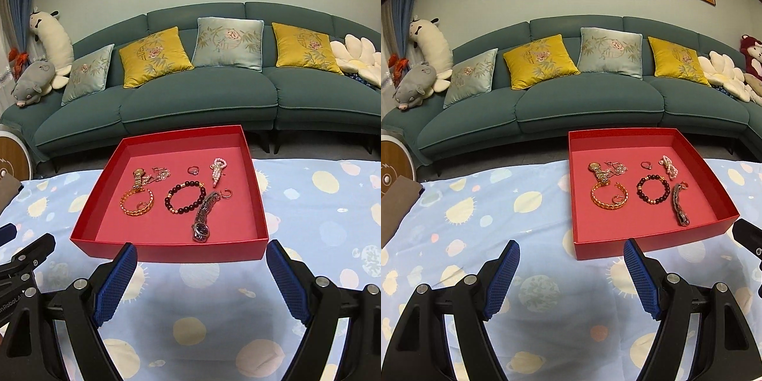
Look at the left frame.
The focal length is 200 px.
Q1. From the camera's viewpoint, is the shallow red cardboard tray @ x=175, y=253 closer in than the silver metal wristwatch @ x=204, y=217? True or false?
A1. True

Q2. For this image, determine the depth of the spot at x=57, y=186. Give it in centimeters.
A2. 38.5 cm

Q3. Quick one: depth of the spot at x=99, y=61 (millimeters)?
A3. 1007 mm

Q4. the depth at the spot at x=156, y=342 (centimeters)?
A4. 15.8 cm

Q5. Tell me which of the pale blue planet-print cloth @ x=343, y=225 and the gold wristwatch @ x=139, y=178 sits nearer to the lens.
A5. The pale blue planet-print cloth

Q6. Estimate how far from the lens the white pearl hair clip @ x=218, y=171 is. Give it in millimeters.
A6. 311 mm

